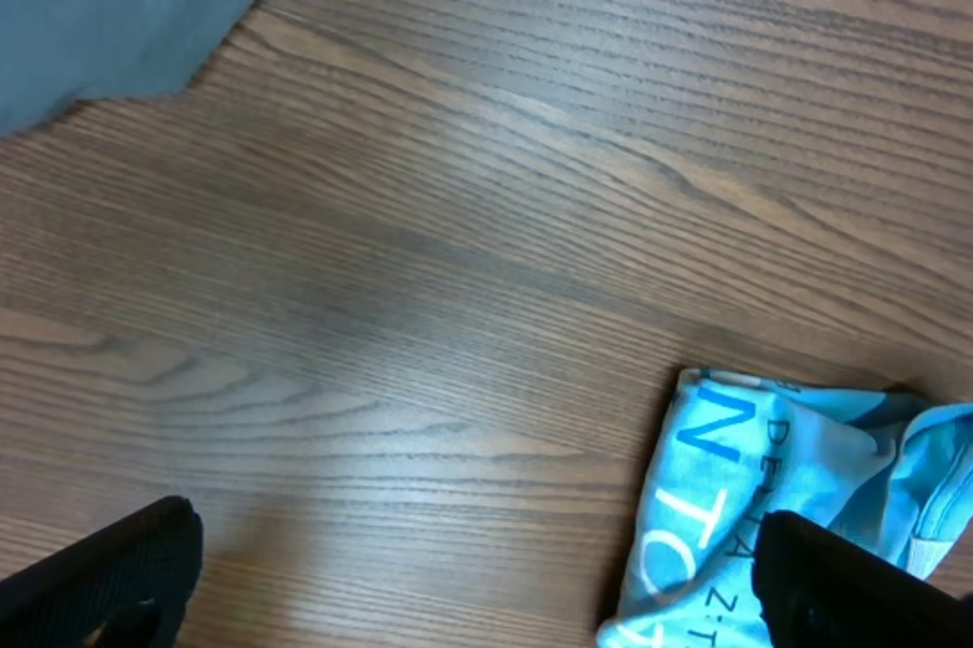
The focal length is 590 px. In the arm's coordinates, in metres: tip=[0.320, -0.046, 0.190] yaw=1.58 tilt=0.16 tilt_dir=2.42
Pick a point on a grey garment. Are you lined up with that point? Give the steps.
Grey garment: at (4, 56)
Going straight down, the gripper lands at: (435, 258)
Gap right in the picture ≈ -0.136 m
Gap up in the picture ≈ 0.082 m
Picture right, in the arm's axes = (cos(yaw), sin(yaw)) = (cos(1.58), sin(1.58)) = (-0.009, 1.000)
Picture up, in the arm's axes = (-sin(yaw), cos(yaw)) = (-1.000, -0.009)
Move = gap right × picture right + gap up × picture up = -0.136 × (-0.009, 1.000) + 0.082 × (-1.000, -0.009) = (-0.081, -0.137) m
Target = tip + move = (0.320, -0.046) + (-0.081, -0.137) = (0.239, -0.183) m
Length of the move = √((-0.081)² + (-0.137)²) = 0.159 m
Lined up (within 0.02 m)? 0.159 ≥ 0.02, so no
